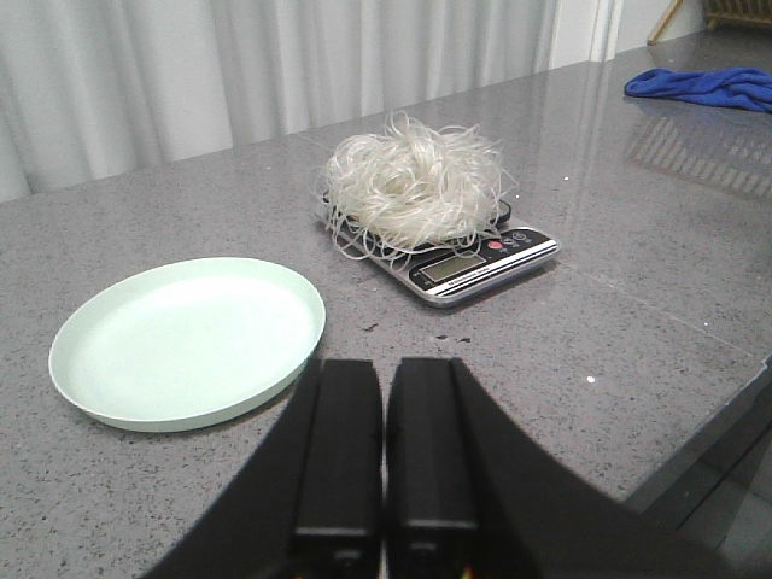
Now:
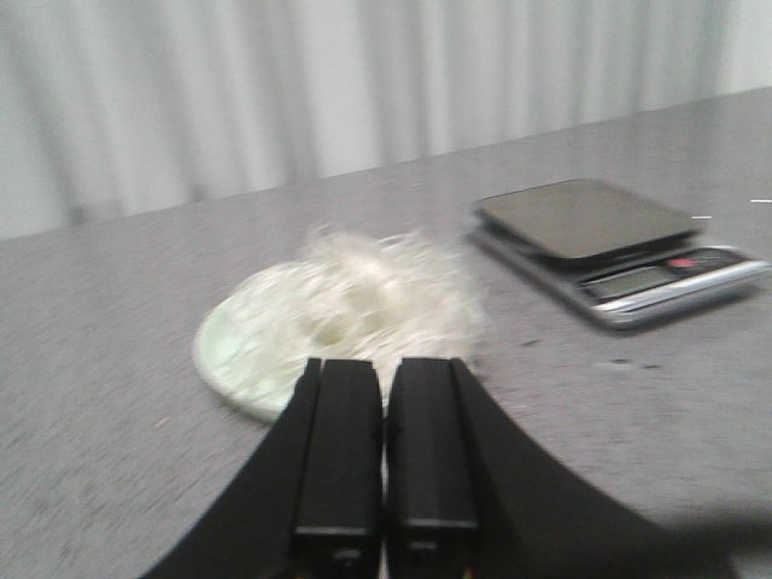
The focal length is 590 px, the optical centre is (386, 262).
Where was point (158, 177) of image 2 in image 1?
out of view
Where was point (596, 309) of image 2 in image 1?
[425, 292]
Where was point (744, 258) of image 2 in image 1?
[544, 237]
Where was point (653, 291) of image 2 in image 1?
[471, 273]
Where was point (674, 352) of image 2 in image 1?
[485, 325]
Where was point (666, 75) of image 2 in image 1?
[498, 52]
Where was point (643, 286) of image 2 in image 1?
[464, 269]
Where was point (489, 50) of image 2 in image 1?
[334, 29]
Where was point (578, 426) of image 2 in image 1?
hidden
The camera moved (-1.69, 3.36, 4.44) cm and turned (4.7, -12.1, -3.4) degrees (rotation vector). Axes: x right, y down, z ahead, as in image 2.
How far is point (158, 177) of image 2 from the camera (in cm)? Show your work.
Match in image 1: out of view, so can't triangulate
Depth by eye ≈ 70.0 cm
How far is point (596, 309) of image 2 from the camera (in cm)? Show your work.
Match in image 1: (425, 292)
Lens distortion: small
With the camera's turn undone = (425, 292) rotated by (-4.7, 12.1, 3.4) degrees = (551, 349)
Shift in x = 551 - 596 = -45 px
Pixels from centre = 551 - 386 = 165 px
Depth = (focal length * move right - pixels from centre * move ahead) / shift = (590 * (-1.69) - 165 * 4.44) / (-45) = (-997.1 - 732.6) / (-45) = -1729.7 / (-45) = 38.4 cm
